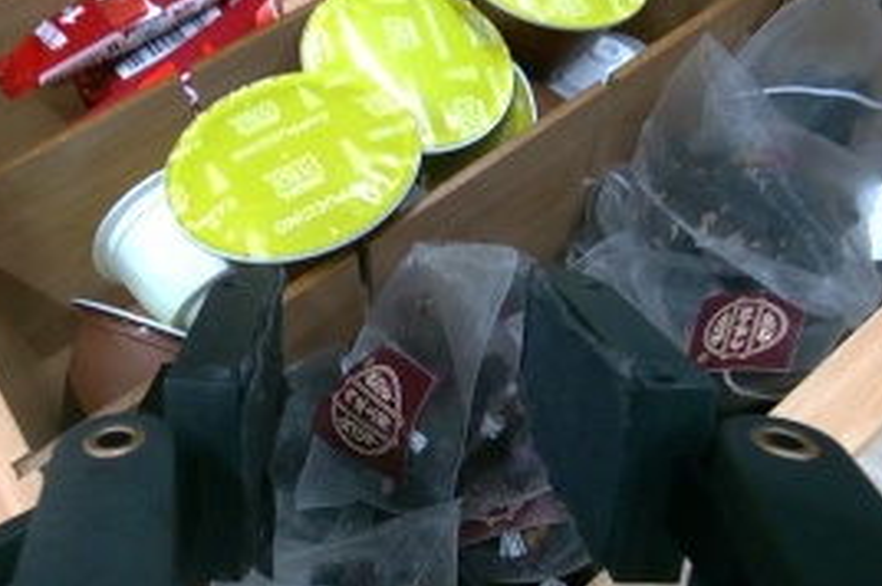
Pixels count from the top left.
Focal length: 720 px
Suppose a coordinate system puts the cup at a lower x than the lid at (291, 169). Toward which image side, right or left, does x increase? right
Pushing the lid in a straight line until it touches the cup: which way does the lid travel in the camera's view, right or left? left
